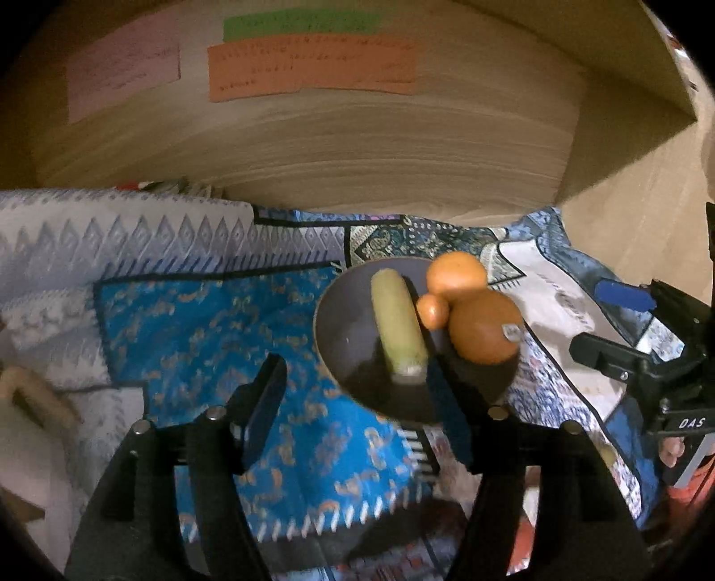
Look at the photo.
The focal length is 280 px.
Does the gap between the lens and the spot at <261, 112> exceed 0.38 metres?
No
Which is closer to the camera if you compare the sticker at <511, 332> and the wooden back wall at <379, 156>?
The sticker
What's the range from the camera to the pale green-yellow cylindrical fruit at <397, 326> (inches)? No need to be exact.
About 8 inches
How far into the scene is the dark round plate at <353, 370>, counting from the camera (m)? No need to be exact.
About 0.22 metres
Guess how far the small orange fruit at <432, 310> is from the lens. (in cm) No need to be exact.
About 24 centimetres
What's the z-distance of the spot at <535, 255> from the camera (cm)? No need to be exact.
About 39 centimetres
